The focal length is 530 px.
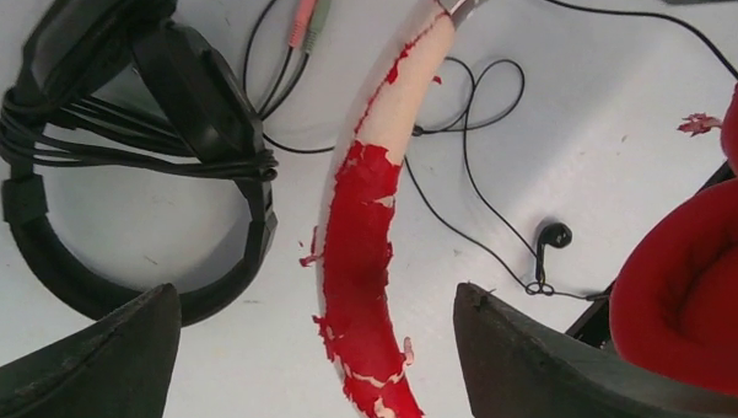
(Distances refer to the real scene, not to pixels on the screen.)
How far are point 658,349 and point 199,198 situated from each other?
0.837ft

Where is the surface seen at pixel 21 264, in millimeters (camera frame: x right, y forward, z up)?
(-231, 327, -37)

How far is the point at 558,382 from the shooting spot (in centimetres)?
8.6

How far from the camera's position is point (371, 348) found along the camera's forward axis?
0.515 ft

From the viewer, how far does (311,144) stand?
0.323 m

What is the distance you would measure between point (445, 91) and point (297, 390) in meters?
0.213

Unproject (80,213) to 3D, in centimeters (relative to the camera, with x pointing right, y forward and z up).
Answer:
(-18.6, 32.3, -0.3)

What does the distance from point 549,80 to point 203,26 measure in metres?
0.207

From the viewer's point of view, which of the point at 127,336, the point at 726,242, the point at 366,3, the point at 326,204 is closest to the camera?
the point at 127,336

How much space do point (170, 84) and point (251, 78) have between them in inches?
2.99

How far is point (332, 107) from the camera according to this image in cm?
32.0

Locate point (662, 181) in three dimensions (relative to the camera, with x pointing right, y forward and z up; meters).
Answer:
(0.175, 0.334, 0.016)

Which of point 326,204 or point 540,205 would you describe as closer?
point 326,204

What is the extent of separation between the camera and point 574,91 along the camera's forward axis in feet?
1.064

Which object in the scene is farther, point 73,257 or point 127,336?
point 73,257

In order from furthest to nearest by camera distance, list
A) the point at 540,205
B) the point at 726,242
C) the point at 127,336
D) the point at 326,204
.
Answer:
the point at 540,205
the point at 726,242
the point at 326,204
the point at 127,336

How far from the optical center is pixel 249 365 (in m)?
0.342

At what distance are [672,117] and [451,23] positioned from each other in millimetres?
244

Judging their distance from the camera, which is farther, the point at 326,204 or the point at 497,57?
the point at 497,57

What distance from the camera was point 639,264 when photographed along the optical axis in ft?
0.641

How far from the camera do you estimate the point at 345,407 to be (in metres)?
0.348

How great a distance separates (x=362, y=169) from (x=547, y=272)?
0.229m

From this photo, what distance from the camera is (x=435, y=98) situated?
1.056 ft
